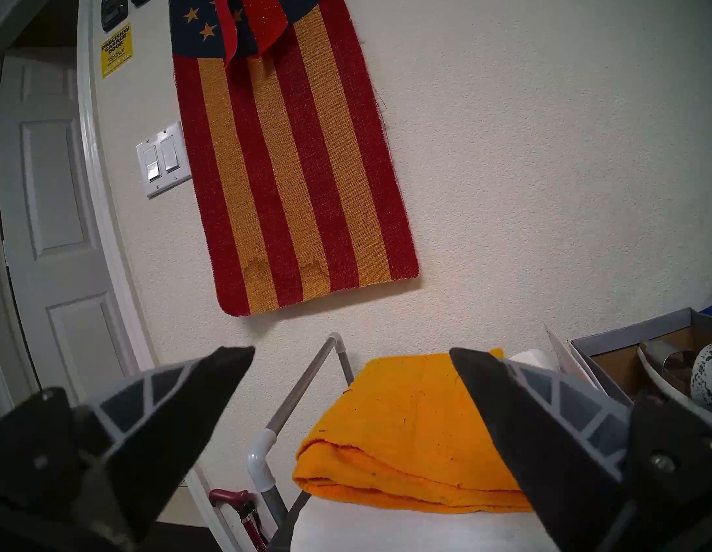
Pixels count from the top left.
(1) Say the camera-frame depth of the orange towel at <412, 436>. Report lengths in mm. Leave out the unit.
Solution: 229
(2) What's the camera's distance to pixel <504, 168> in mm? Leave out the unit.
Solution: 452
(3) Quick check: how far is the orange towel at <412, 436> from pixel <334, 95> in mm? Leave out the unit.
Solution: 481
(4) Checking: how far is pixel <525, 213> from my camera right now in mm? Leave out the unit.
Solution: 454
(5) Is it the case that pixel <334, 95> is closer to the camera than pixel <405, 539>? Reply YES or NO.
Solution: NO
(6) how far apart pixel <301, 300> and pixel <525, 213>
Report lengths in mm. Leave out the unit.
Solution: 370
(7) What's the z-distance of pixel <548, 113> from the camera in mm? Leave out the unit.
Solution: 429
